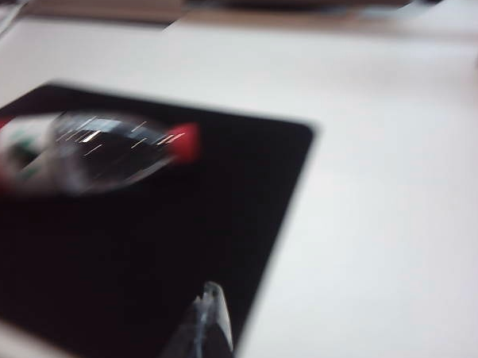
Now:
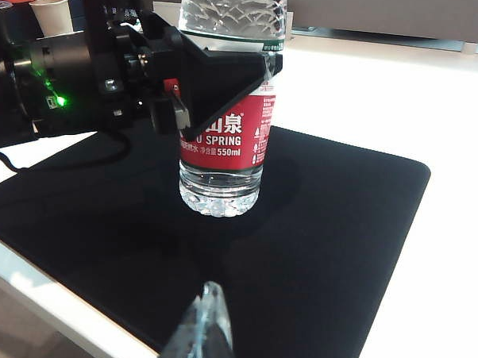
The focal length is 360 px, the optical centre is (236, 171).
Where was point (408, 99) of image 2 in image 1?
[296, 67]
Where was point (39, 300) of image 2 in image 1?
out of view
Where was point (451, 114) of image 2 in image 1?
[334, 78]
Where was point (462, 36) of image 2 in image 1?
[345, 4]
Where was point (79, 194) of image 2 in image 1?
out of view
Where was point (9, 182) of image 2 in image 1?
out of view
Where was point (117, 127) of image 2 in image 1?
moved
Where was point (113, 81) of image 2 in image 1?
out of view
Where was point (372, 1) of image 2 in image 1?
out of view
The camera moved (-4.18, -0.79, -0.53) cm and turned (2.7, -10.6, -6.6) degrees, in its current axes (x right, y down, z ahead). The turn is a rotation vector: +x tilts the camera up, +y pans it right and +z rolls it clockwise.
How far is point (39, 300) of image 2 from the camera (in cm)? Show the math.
In image 1: out of view, so can't triangulate
Estimated depth ≈ 25.0 cm
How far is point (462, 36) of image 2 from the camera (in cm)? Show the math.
In image 1: (345, 4)
Lens distortion: small
Corrected for the turn = (345, 4) rotated by (-2.7, 10.6, 6.6) degrees = (439, 30)
Shift in x = 439 - 462 = -23 px
Pixels from centre = 439 - 236 = 203 px
Depth = (focal length · move right - pixels from centre · move ahead) / shift = (360 · (-4.18) - 203 · (-0.53)) / (-23) = (-1504.8 - (-107.59)) / (-23) = -1397.21 / (-23) = 60.7 cm
